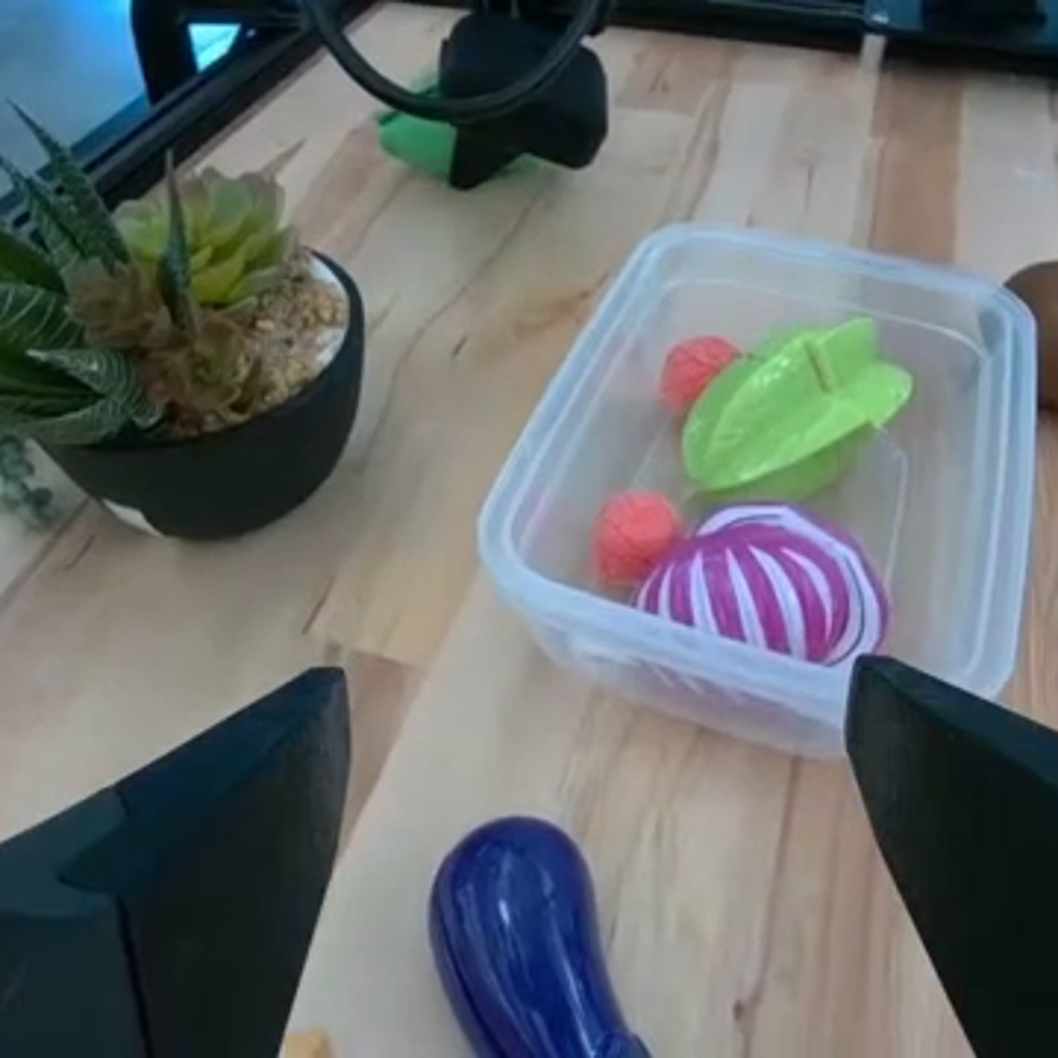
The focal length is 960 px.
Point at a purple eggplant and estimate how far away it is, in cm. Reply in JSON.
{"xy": [527, 941], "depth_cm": 18.5}
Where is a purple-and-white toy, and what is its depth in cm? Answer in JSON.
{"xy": [762, 583], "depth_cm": 22.6}
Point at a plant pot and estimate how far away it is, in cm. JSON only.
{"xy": [218, 442], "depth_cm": 24.6}
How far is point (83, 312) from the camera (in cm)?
21.1
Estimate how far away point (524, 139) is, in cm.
35.4
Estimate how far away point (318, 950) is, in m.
0.21
